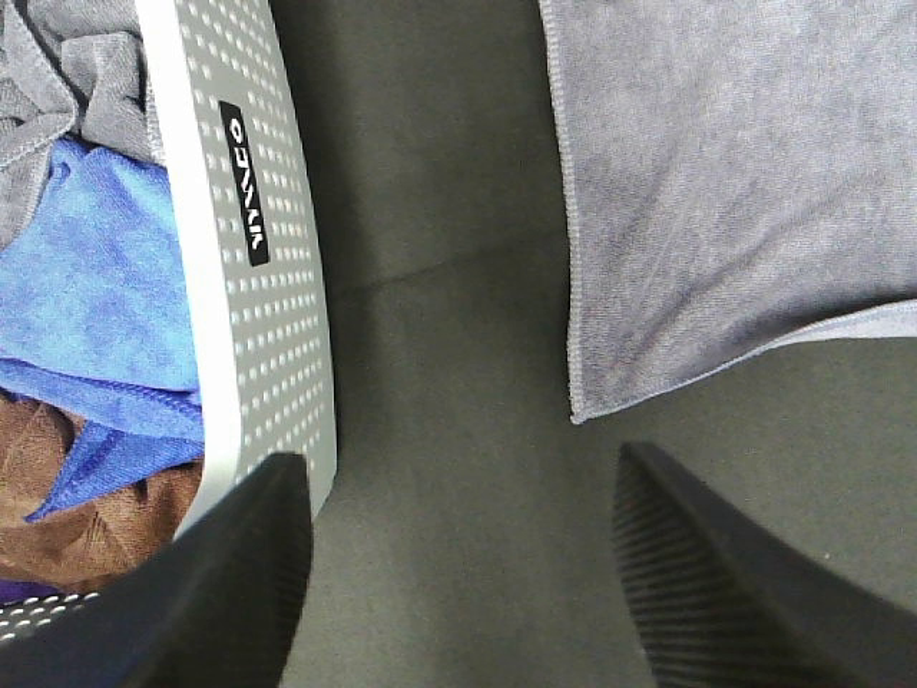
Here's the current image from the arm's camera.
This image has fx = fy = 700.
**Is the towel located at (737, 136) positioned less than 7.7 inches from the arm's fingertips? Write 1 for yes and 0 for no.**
0

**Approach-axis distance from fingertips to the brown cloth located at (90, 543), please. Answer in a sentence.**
The gripper's remaining advance to be level with the brown cloth located at (90, 543) is 15.2 centimetres.

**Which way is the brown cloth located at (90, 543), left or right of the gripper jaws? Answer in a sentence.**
To line up with the brown cloth located at (90, 543), the gripper must shift left.

